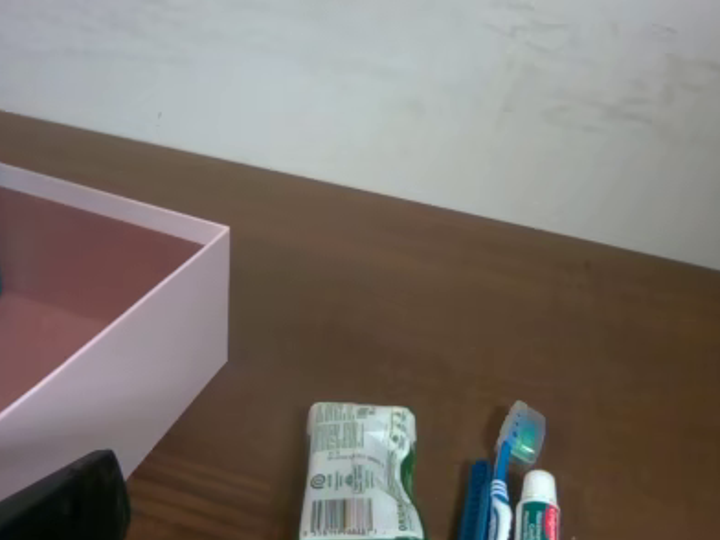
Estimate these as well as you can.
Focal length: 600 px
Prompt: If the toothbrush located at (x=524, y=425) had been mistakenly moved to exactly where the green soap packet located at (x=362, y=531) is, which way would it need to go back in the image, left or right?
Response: right

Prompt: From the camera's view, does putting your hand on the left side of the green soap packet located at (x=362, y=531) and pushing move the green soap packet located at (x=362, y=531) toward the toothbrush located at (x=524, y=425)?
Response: yes

